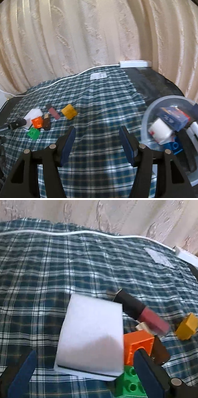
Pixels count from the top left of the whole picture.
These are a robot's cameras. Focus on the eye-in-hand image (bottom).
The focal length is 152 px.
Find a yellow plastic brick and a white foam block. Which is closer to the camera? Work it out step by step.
Yellow plastic brick: pixel (187, 326), depth ≈ 17.9 cm
White foam block: pixel (91, 340), depth ≈ 13.4 cm
Comparison: 13.4 < 17.9
Closer to the camera: white foam block
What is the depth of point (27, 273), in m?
0.22
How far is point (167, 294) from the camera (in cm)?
25.9
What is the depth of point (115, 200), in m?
0.32
